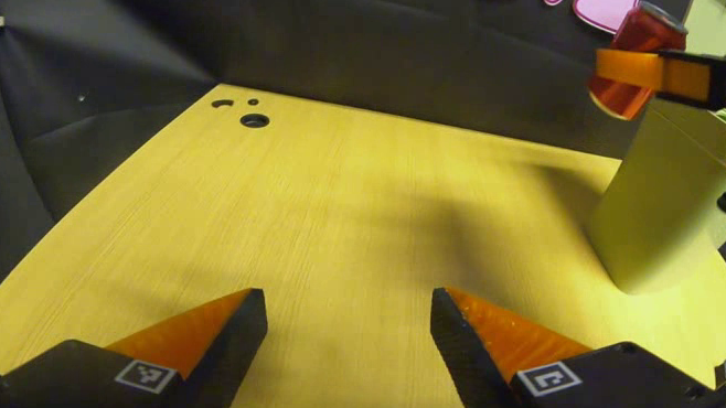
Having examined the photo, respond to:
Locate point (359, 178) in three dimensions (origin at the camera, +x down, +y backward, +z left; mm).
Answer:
(-44, -529, 6)

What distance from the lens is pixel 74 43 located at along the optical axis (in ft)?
1.456

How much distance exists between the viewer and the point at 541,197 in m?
0.568

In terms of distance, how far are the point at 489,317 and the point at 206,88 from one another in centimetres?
72.2

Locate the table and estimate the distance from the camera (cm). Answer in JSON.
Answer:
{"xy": [345, 218], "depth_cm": 45.6}

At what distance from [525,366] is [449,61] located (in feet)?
1.911

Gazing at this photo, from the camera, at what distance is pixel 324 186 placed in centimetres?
49.8

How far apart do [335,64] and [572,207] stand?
520 millimetres

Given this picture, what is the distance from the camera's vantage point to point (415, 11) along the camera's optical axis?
0.485m

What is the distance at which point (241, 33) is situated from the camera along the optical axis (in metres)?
0.538

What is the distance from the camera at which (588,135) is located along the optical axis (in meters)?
0.641

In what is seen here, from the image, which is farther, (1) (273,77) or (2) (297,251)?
(1) (273,77)

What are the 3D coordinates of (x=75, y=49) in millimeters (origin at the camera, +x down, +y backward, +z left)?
(-309, -452, 563)

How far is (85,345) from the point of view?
0.262 feet

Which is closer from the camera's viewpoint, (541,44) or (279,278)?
(279,278)

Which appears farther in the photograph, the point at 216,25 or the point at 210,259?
the point at 216,25

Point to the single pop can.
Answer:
[650, 29]

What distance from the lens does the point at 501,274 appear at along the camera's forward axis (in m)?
0.418
